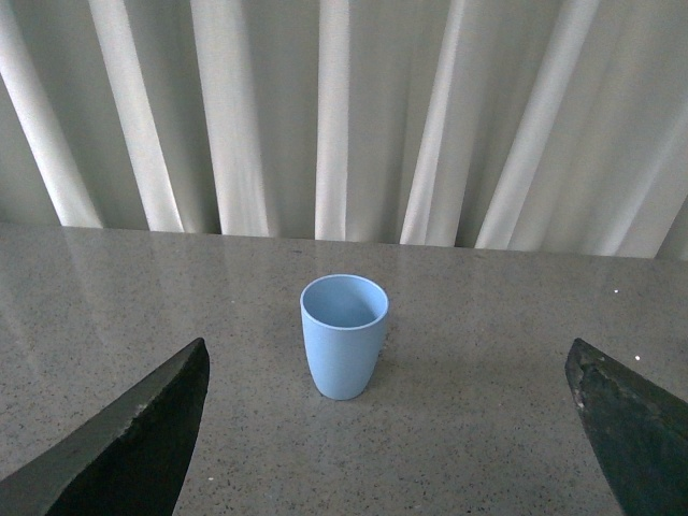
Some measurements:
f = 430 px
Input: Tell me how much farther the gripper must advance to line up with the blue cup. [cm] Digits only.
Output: 27.2
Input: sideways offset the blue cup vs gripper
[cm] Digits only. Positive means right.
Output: -0.6
